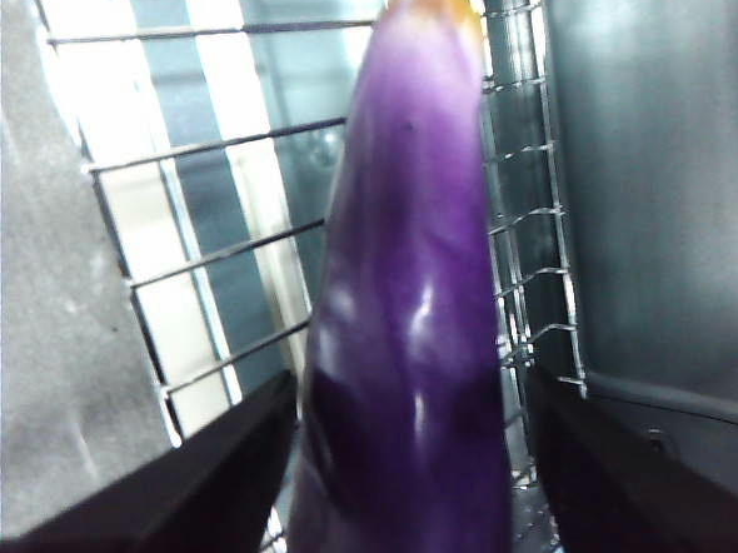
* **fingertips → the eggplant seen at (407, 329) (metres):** 0.017
